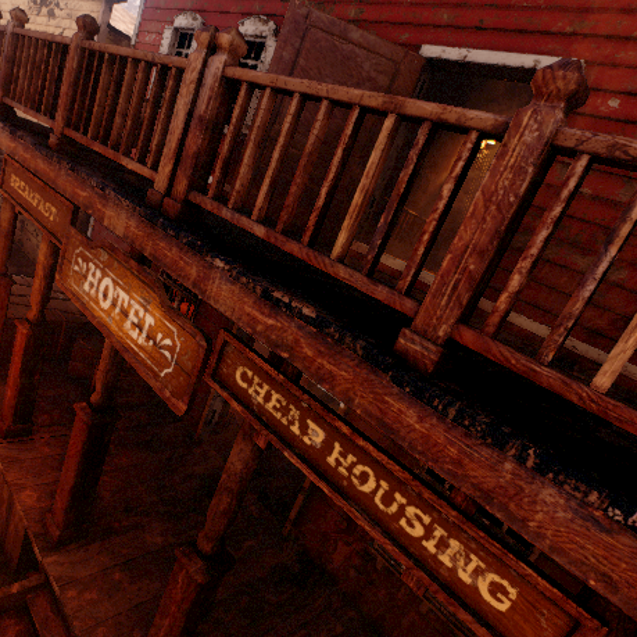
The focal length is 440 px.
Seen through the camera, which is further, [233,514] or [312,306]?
[233,514]

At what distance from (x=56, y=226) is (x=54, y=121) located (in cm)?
110

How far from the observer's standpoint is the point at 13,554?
4.95m

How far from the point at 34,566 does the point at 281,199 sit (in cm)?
543

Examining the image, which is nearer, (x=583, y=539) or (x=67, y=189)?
(x=583, y=539)

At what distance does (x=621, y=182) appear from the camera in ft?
13.5

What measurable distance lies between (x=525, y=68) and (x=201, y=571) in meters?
5.31

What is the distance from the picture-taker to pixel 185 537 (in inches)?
210

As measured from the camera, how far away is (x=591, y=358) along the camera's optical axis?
162 inches

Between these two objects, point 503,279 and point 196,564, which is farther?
point 503,279

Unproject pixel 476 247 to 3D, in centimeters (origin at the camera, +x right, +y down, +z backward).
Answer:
(56, -25, -164)

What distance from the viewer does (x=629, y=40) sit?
4.19 metres

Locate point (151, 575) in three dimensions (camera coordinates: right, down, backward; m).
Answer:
(-1.86, 2.87, -4.66)

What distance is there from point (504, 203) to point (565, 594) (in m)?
1.26

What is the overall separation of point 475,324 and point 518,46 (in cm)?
288

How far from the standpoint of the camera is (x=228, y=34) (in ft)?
8.51

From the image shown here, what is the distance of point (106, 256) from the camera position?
123 inches

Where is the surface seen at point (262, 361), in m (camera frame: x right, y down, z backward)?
(-0.27, 0.22, -2.14)

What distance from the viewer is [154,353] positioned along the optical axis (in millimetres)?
2685

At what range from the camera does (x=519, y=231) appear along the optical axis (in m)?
4.60

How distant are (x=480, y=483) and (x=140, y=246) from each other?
93.6 inches

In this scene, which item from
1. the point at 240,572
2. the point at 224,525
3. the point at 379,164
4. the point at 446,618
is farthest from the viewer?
the point at 240,572

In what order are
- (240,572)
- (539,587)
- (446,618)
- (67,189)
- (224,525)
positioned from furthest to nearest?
(240,572) → (446,618) → (67,189) → (224,525) → (539,587)
